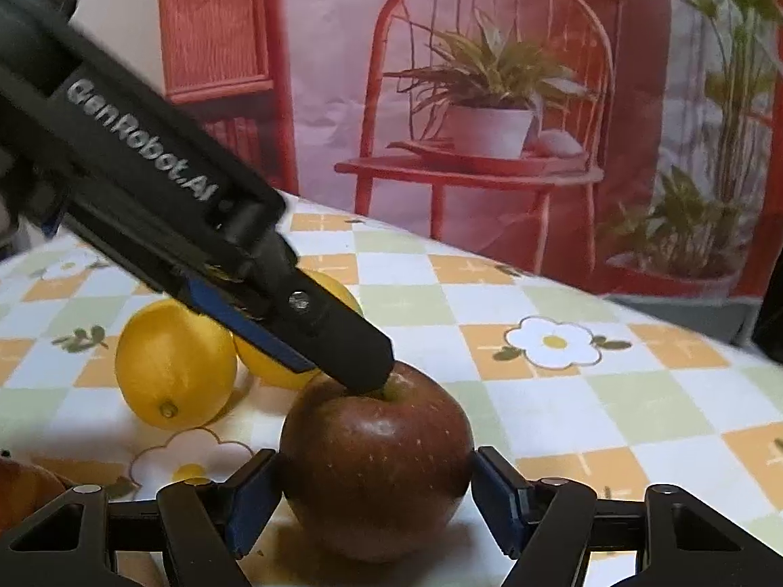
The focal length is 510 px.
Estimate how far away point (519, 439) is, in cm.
21.3
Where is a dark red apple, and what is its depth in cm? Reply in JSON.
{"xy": [376, 472], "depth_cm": 12.2}
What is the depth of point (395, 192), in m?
0.82
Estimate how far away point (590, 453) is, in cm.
20.2
